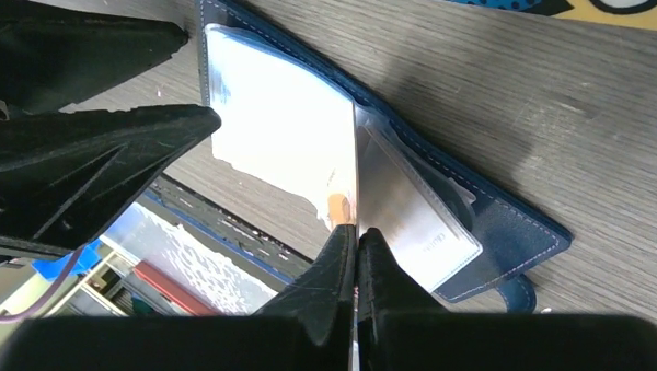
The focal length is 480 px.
> Find the distance between the spot at pixel [504, 299] and the spot at pixel [607, 91]. [cm] Reply in plain English.
approx 11.4 cm
> Checking: how far is the spot at pixel [550, 267] from the spot at pixel [90, 231] (cm)? Reply in plain English.
Looks like 18.1 cm.
> If you measured from the camera, would the spot at pixel [168, 41] or the spot at pixel [583, 222] be closer? Reply in plain English.
The spot at pixel [583, 222] is closer.
> What is the distance between the camera and the spot at pixel [90, 231] (cm)? Reply in plain English.
Around 19.7 cm.
> The spot at pixel [504, 299] and the spot at pixel [607, 91]: which of them is farther from the lens? Reply in plain English.
The spot at pixel [504, 299], by depth.
